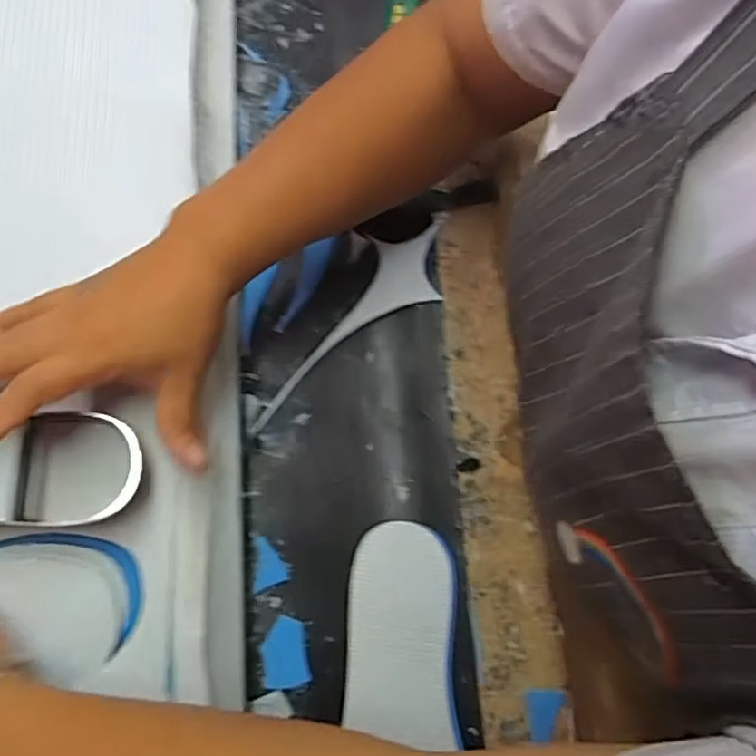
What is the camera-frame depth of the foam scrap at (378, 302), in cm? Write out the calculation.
Edges: (436, 218), (250, 436)
Actual size across the view ~ 20.2 cm
Apparent size = sqrt((436 - 250)**2 + (436 - 218)**2) = 287 px
Focal length ~ 660 px
Distance from the camera = focal length * actual size / apparent size = 660 * 20.2 / 287 = 46.5 cm
